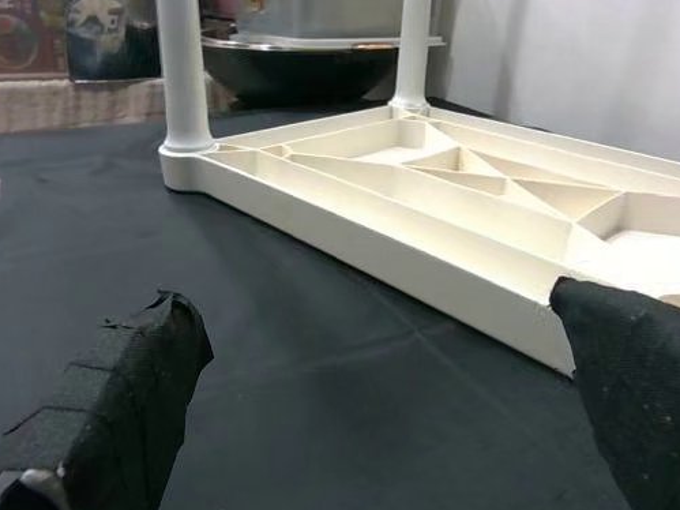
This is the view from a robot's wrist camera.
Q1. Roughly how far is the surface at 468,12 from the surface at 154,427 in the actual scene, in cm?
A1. 89 centimetres

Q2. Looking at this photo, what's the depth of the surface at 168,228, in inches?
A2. 17 inches

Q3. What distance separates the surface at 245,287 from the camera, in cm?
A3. 36 centimetres

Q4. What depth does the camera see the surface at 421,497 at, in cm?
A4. 22 centimetres

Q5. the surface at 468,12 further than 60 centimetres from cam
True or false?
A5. true

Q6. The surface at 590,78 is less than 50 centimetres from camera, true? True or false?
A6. false

